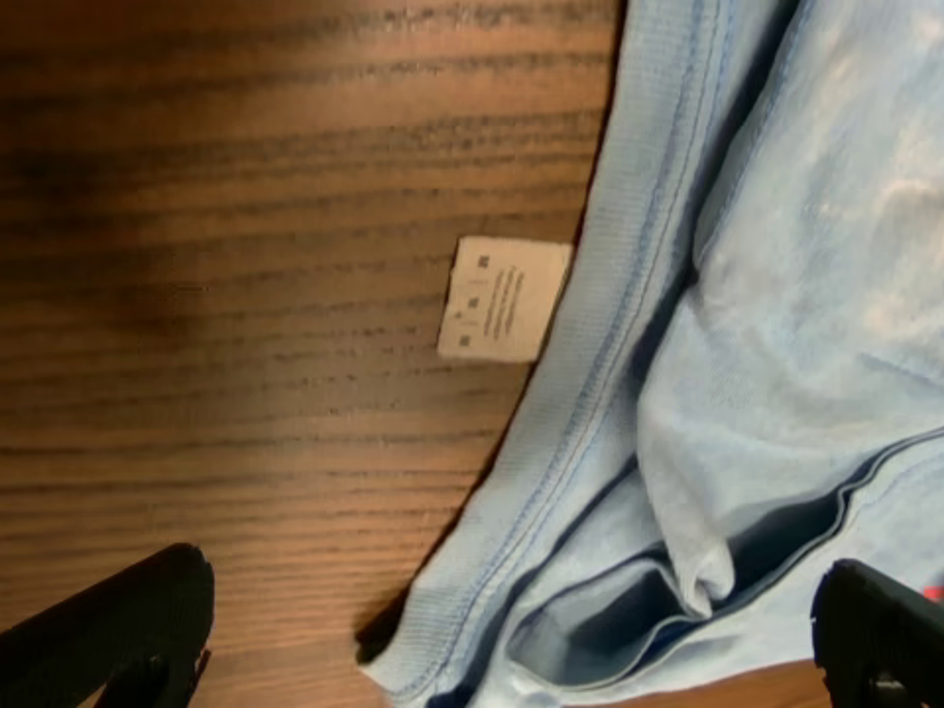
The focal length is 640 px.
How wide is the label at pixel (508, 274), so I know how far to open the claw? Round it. about 2 cm
